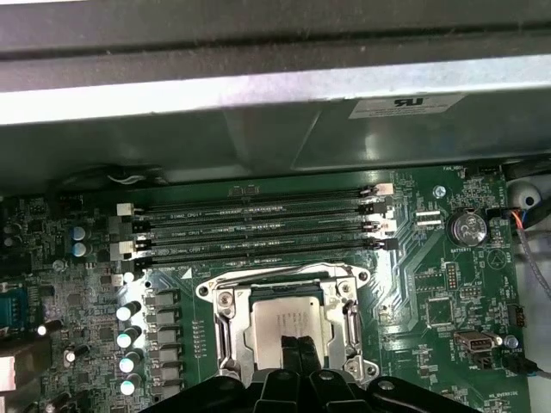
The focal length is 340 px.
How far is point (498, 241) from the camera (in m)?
0.208
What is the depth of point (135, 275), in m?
0.192
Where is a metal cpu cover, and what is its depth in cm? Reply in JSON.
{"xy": [251, 323], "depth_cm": 19.3}
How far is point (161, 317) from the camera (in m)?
0.190
